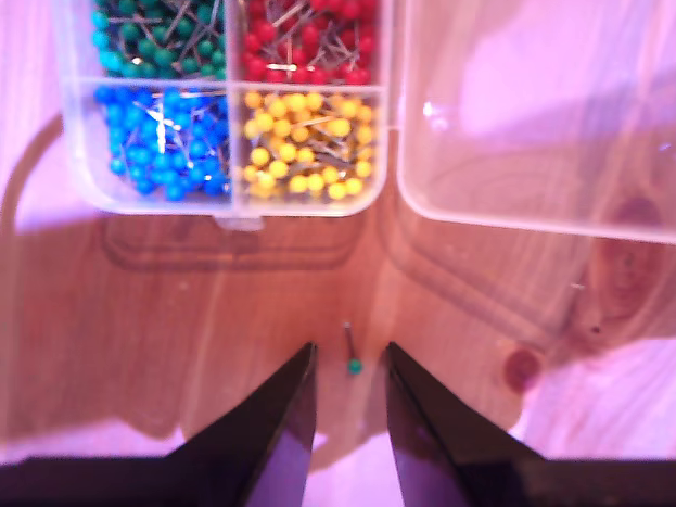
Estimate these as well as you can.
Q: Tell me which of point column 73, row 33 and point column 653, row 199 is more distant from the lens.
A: point column 653, row 199
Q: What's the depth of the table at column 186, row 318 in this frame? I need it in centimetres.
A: 12.8 centimetres
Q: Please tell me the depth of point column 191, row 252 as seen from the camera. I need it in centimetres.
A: 12.4 centimetres
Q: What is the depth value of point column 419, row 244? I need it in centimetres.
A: 12.7 centimetres
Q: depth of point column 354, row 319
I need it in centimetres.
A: 13.1 centimetres
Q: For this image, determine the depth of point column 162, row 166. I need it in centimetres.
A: 11.0 centimetres
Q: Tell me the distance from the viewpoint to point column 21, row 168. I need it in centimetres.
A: 11.6 centimetres
